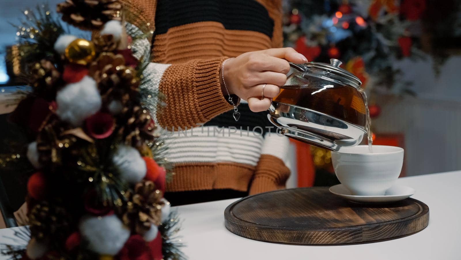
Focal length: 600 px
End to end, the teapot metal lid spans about 11 centimeters.
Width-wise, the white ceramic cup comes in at 11 centimeters.
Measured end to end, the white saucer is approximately 14 centimeters.
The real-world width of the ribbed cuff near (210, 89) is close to 10 centimeters.
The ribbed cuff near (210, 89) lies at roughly 105 centimeters from the camera.
